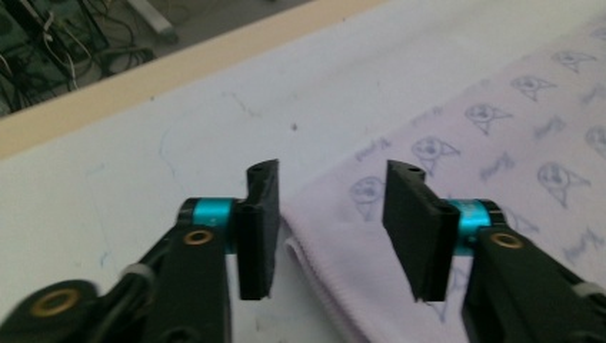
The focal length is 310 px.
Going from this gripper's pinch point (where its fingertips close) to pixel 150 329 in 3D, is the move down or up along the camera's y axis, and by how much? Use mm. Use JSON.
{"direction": "down", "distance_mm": 16}

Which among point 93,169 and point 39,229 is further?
point 93,169

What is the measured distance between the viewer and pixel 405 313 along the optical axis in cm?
16.2

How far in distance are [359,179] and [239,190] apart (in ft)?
0.262

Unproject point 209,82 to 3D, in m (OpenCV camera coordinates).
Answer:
(-0.081, -0.077, 0.266)

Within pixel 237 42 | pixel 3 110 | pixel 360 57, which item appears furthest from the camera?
pixel 3 110

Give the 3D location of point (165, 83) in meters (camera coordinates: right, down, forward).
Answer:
(-0.123, -0.078, 0.275)

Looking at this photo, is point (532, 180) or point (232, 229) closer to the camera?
point (232, 229)

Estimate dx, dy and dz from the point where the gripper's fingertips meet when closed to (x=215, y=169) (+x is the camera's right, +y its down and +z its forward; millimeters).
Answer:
(-71, -9, 103)

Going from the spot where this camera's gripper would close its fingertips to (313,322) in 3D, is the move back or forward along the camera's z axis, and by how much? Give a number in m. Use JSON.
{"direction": "forward", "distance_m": 0.049}

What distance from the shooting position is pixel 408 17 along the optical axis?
319 millimetres

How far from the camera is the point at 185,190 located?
20.7cm

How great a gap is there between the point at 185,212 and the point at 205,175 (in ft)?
0.459

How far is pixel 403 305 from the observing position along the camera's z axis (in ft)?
0.537

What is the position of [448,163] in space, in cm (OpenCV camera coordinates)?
(9.6, -0.5, 20.6)

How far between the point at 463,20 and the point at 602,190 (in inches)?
8.37

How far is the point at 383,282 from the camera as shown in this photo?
0.170 m

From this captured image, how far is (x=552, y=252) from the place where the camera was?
0.167m

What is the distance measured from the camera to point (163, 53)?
4.225 feet

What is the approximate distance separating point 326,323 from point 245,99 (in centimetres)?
17.7

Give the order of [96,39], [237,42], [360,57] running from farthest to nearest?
1. [96,39]
2. [237,42]
3. [360,57]

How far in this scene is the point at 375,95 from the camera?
25.5 cm

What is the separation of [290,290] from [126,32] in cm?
159.6

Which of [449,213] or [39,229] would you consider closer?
[449,213]

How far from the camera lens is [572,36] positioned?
289 mm

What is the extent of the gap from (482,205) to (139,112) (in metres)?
0.251

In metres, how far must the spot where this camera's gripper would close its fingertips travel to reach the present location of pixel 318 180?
0.093
